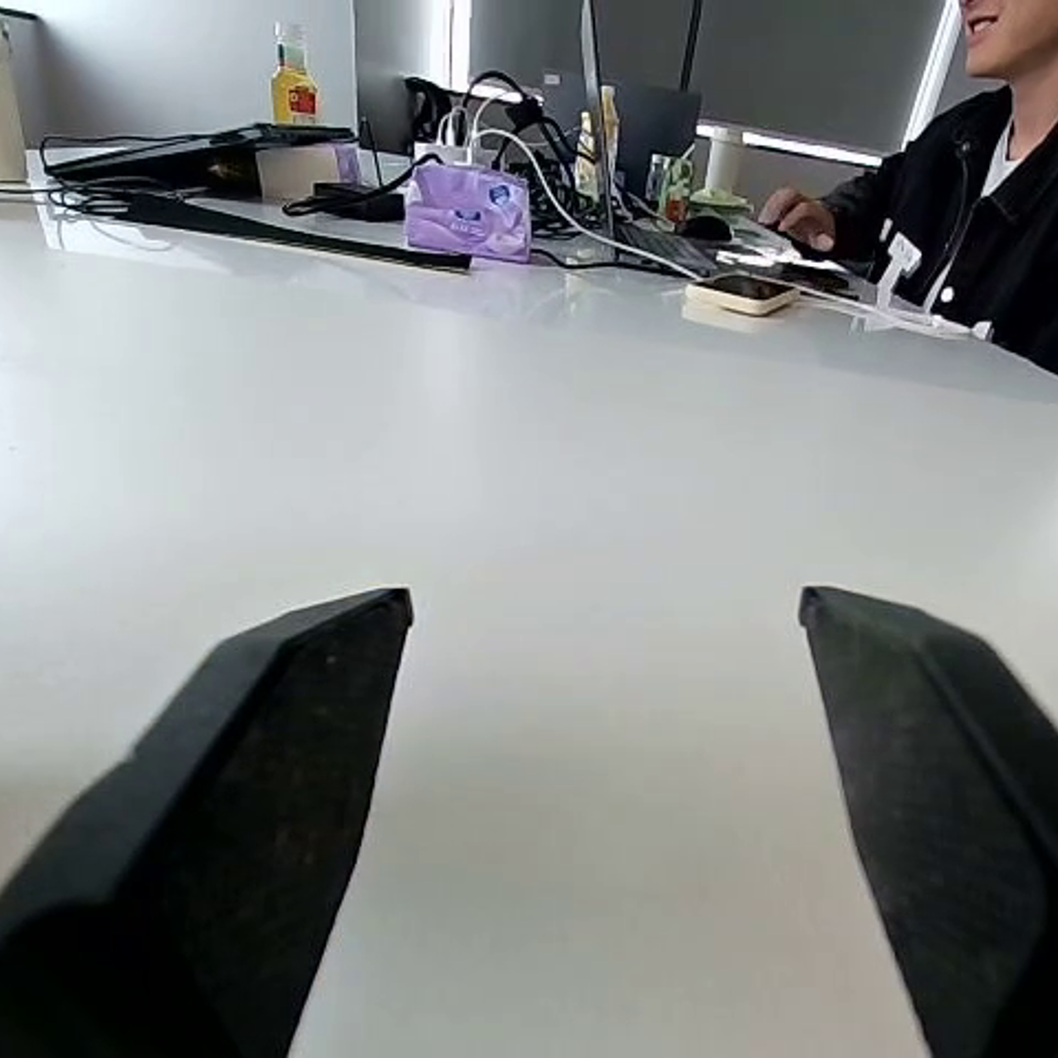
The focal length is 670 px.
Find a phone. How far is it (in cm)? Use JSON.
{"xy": [748, 296], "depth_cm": 63.2}
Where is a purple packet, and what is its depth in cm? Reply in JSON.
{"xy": [459, 208], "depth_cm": 60.5}
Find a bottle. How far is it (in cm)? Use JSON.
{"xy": [294, 87], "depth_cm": 90.4}
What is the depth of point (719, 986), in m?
0.105
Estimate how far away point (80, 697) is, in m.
0.132
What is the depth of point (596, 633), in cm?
17.6
